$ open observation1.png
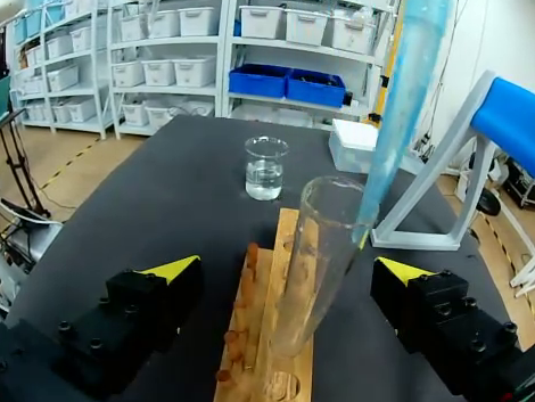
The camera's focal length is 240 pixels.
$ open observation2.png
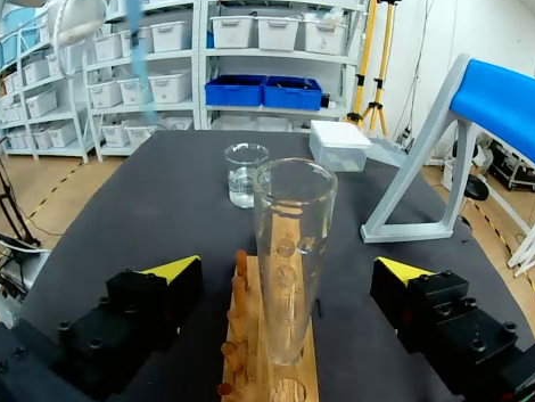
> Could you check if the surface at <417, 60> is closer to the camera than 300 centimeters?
Yes.
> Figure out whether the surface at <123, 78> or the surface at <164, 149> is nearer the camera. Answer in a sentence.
It's the surface at <164, 149>.
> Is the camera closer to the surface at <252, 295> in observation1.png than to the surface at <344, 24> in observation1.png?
Yes.
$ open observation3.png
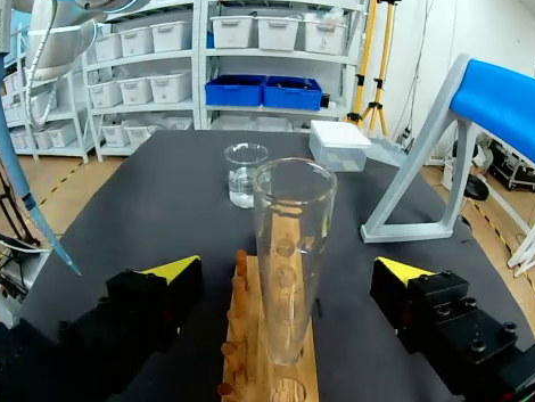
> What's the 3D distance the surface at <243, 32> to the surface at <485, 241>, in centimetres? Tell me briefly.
Straight line: 234 centimeters.
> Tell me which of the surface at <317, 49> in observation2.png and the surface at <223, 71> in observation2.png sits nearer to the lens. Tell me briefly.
Should be the surface at <317, 49> in observation2.png.
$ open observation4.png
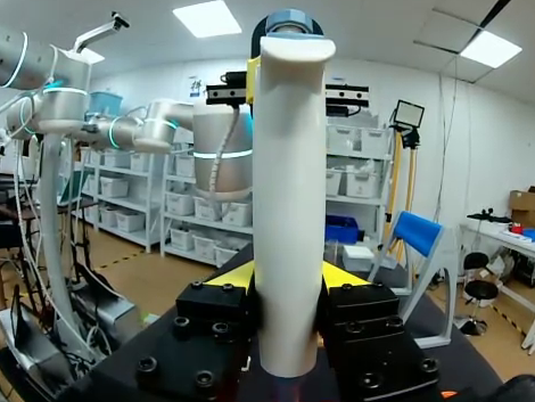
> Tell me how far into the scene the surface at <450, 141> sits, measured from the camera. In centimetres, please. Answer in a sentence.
It's about 226 centimeters away.
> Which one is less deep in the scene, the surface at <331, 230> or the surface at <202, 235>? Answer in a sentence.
The surface at <331, 230> is closer.
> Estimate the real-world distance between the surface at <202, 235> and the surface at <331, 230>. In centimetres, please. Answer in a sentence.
It's about 141 centimeters.
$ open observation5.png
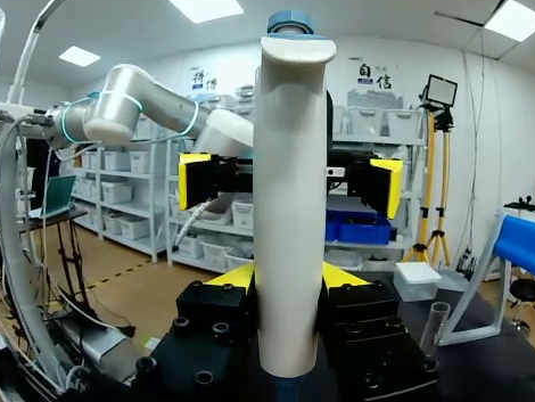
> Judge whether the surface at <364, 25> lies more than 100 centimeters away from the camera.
Yes.
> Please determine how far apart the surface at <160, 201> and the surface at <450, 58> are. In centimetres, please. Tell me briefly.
Approximately 387 centimeters.
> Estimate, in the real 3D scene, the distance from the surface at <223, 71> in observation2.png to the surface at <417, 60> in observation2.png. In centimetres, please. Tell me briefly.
Approximately 196 centimeters.
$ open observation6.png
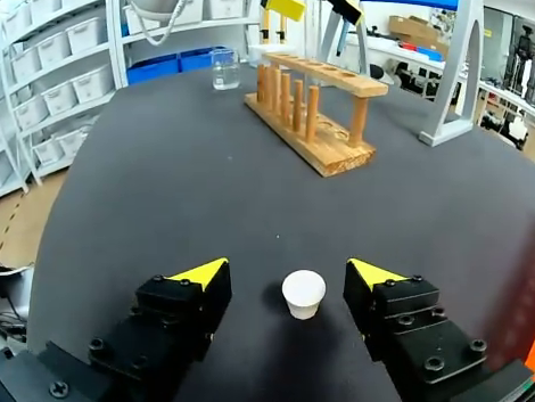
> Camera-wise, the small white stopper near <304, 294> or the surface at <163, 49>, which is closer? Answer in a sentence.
The small white stopper near <304, 294> is closer to the camera.
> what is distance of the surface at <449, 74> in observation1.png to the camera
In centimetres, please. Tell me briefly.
Approximately 164 centimeters.
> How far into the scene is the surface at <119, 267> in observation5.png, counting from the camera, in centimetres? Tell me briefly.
Maybe 212 centimeters.
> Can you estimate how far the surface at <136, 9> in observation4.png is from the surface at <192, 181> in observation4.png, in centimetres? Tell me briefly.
Close to 202 centimeters.
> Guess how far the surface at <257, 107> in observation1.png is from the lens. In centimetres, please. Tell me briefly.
201 centimeters.
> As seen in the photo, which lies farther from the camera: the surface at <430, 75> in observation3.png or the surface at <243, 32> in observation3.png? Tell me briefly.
Probably the surface at <430, 75> in observation3.png.
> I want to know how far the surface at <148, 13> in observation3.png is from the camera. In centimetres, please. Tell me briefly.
144 centimeters.
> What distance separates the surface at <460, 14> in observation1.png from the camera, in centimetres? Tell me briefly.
Depth: 120 centimeters.
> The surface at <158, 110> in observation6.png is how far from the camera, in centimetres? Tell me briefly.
Close to 40 centimeters.
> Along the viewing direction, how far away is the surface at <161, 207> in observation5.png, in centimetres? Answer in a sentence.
I'd estimate 267 centimeters.
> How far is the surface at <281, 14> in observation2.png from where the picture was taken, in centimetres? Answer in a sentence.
The depth is 156 centimeters.
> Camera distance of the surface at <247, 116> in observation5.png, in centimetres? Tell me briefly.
Around 197 centimeters.
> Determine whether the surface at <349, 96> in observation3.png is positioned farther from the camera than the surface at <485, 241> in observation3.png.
Yes.
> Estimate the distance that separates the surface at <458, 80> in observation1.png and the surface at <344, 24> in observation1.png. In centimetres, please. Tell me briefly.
Roughly 154 centimeters.
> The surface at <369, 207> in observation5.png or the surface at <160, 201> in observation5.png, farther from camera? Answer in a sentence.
The farther one is the surface at <160, 201> in observation5.png.
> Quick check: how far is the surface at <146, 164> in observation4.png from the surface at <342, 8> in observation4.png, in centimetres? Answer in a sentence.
That's roughly 269 centimeters.
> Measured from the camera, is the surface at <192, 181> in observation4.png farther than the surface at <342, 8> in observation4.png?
Yes.
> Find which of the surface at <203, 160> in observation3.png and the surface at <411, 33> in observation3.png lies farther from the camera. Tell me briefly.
Farther: the surface at <411, 33> in observation3.png
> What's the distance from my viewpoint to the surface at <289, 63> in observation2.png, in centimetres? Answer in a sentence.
The depth is 194 centimeters.
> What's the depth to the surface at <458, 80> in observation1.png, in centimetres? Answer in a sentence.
The camera is 165 centimeters from the surface at <458, 80> in observation1.png.
